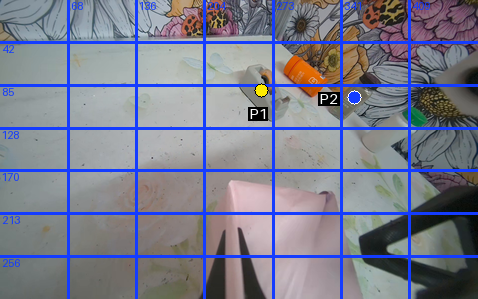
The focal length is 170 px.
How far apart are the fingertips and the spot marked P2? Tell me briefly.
It's 44.4 centimetres.

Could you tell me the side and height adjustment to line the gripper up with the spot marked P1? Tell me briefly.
Slide 6.3 centimetres right and 2.3 centimetres up.

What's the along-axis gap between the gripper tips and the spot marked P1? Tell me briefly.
30.0 centimetres along the approach axis.

